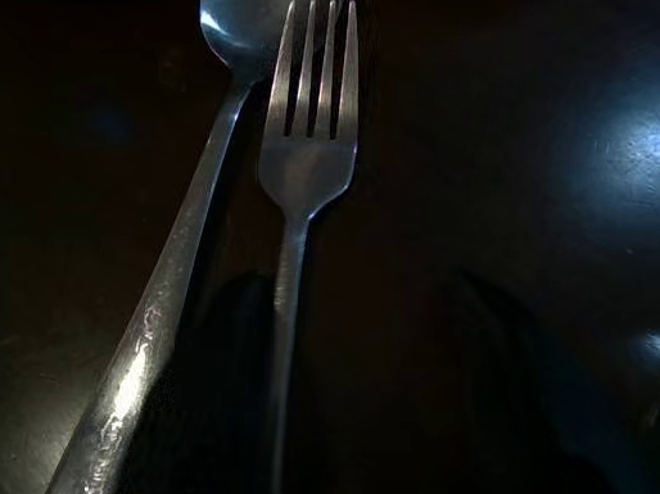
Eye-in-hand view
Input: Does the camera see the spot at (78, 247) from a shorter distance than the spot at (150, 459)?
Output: nope
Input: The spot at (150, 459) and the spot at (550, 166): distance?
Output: 105 millimeters
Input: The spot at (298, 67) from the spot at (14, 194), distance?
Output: 75 millimeters
